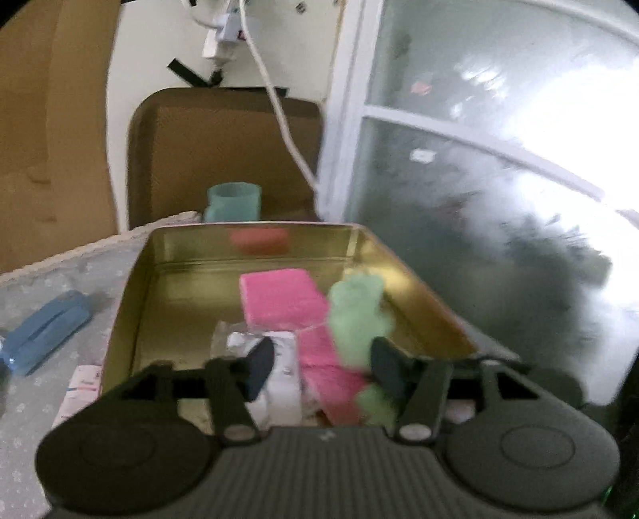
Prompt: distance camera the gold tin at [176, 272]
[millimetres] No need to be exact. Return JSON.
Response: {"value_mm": 379}

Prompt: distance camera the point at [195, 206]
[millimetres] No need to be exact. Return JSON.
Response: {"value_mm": 426}

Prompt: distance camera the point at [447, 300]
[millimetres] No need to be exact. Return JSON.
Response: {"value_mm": 489}

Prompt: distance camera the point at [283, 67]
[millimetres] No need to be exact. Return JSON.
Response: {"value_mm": 436}

